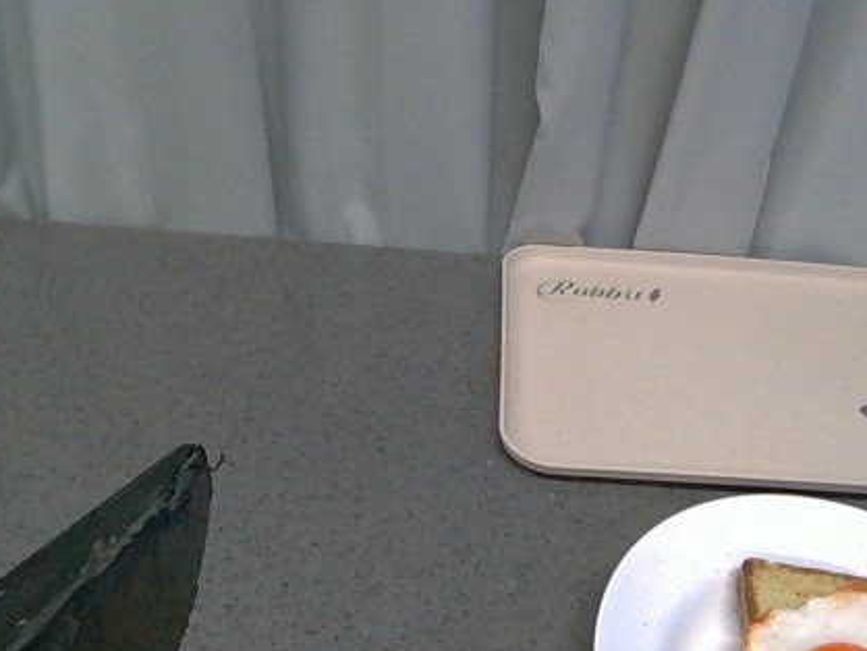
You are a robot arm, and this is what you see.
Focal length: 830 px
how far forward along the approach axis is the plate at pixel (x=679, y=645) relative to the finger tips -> 0.176 metres
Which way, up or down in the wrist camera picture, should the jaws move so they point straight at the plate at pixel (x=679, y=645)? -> Down
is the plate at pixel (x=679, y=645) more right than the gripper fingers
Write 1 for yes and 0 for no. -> 1
